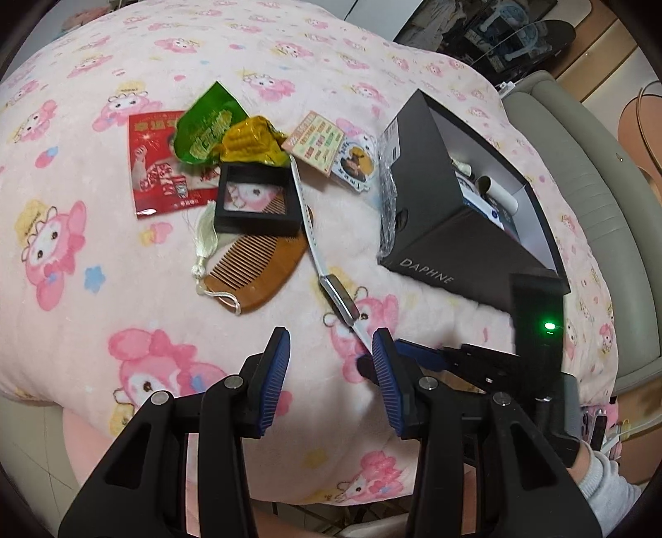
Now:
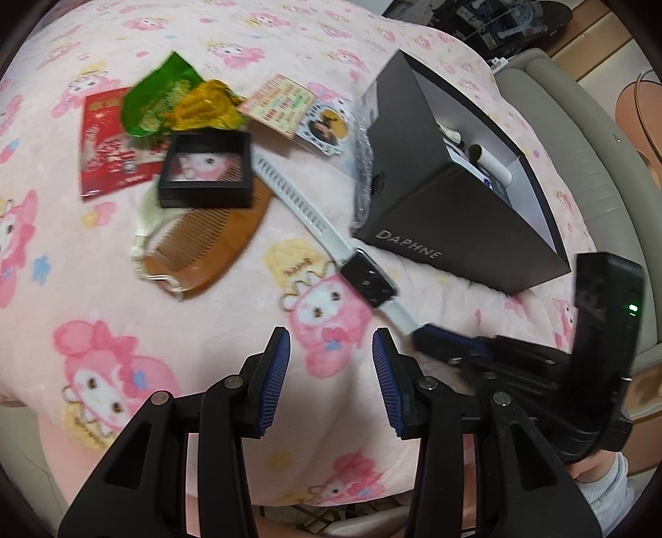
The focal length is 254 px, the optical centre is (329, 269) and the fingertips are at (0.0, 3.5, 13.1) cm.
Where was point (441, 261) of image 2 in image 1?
[454, 285]
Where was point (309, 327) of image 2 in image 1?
[345, 341]
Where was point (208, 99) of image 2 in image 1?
[255, 135]
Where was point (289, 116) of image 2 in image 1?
[325, 154]
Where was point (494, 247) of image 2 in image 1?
[499, 272]
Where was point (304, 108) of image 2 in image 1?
[336, 146]
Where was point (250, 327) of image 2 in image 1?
[297, 340]
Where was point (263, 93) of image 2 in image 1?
[300, 130]
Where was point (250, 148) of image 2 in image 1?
[294, 183]
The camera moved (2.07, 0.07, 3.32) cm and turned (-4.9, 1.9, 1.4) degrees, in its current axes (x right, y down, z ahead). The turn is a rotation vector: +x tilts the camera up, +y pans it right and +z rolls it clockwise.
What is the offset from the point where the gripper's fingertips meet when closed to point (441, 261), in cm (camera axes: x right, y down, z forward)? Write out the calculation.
In image 1: (454, 285)
Lens distortion: small
Without the rotation = (454, 285) rotated by (4.9, -1.9, -1.4) degrees = (444, 260)
Shift in x = 444 - 441 = 3 px, too small to triangulate
Depth by eye ≈ 23.8 cm
Right of the camera ≈ 11.3 cm
Down from the camera ≈ -0.8 cm
From the fingertips = (right, down, depth) - fingertips = (11.3, -0.8, 23.8) - (0.0, 3.5, 13.1) = (11.3, -4.3, 10.7) cm
If I closed now, would that point be between the fingertips? no
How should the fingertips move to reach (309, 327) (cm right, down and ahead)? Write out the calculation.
In image 1: (345, 341)
Lens distortion: small
Without the rotation = (345, 341) rotated by (4.9, -1.9, -1.4) degrees = (338, 318)
Shift in x = 338 - 309 = 29 px
Pixels from centre = 338 - 329 = 9 px
Depth = (focal length * move right - pixels from centre * move ahead) / shift = (254 * 2.07 - 9 * 3.32) / 29 = (525.78 - 29.88) / 29 = 495.9 / 29 = 17.1 cm
Right of the camera = (x - centre x) * depth / focal length = (309 - 329) * 17.1 / 254 = -1.3 cm
Down from the camera = (y - centre y) * depth / focal length = (327 - 269) * 17.1 / 254 = 3.9 cm
From the fingertips = (right, down, depth) - fingertips = (-1.3, 3.9, 17.1) - (0.0, 3.5, 13.1) = (-1.3, 0.4, 4.0) cm
If I closed now, would that point be between the fingertips? no
